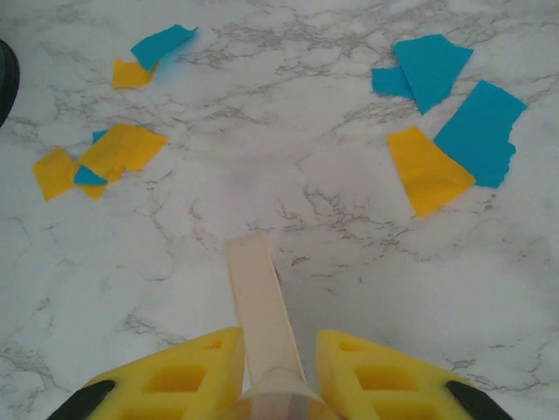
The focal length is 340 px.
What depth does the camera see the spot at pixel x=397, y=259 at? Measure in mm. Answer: Approximately 258 millimeters.
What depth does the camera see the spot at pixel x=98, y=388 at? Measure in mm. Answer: Approximately 61 millimeters.
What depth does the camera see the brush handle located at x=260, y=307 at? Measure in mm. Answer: Approximately 158 millimeters.
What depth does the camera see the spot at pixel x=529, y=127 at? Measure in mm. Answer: Approximately 277 millimeters.
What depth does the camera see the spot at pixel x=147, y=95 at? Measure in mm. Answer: Approximately 361 millimeters.
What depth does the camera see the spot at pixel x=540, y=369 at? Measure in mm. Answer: Approximately 219 millimeters.
